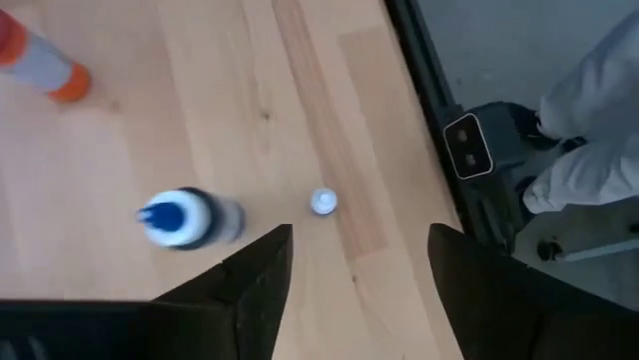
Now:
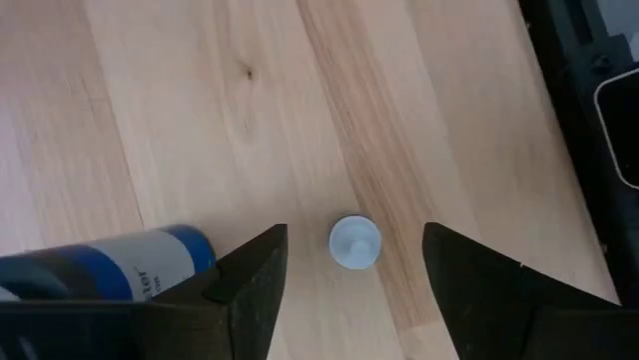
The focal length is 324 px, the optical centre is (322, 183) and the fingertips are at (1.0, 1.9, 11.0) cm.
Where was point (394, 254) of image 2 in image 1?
[345, 214]
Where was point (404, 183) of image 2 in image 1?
[351, 175]
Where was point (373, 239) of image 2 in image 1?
[332, 199]
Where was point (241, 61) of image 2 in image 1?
[262, 110]
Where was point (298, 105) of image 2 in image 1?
[293, 135]
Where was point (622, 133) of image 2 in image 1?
[456, 150]
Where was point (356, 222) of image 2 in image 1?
[324, 191]
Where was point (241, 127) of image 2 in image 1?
[261, 146]
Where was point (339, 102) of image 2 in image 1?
[317, 134]
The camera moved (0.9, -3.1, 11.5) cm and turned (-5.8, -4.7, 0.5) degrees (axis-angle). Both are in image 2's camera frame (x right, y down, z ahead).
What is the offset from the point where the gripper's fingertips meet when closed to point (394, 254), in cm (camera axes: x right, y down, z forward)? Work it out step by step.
In image 1: (345, 214)
Lens distortion: small
Without the rotation = (345, 214) rotated by (5.8, 4.7, -0.5) degrees = (372, 181)
Shift in y = 181 - 254 = -73 px
Pixels from centre = 181 - 183 = -2 px
Depth = (focal length · move down - pixels from centre · move ahead) / shift = (324 · (-3.1) - (-2) · 11.5) / (-73) = (-1004.4 - (-23)) / (-73) = -981.4 / (-73) = 13.4 cm
Right of the camera = (x - centre x) · depth / focal length = (394 - 322) · 13.4 / 324 = 3.0 cm
Down from the camera = (y - centre y) · depth / focal length = (254 - 183) · 13.4 / 324 = 2.9 cm
From the fingertips = (right, down, depth) - fingertips = (3.0, 2.9, 13.4) - (1.0, 1.9, 11.0) = (2.0, 1.0, 2.4) cm
Between the fingers? no
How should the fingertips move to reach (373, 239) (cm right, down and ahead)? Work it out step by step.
In image 1: (332, 199)
Lens distortion: small
Without the rotation = (332, 199) rotated by (5.8, 4.7, -0.5) degrees = (359, 166)
Shift in y = 166 - 239 = -73 px
Pixels from centre = 166 - 183 = -17 px
Depth = (focal length · move down - pixels from centre · move ahead) / shift = (324 · (-3.1) - (-17) · 11.5) / (-73) = (-1004.4 - (-195.5)) / (-73) = -808.9 / (-73) = 11.1 cm
Right of the camera = (x - centre x) · depth / focal length = (373 - 322) · 11.1 / 324 = 1.7 cm
Down from the camera = (y - centre y) · depth / focal length = (239 - 183) · 11.1 / 324 = 1.9 cm
From the fingertips = (right, down, depth) - fingertips = (1.7, 1.9, 11.1) - (1.0, 1.9, 11.0) = (0.7, 0.0, 0.1) cm
Between the fingers? yes
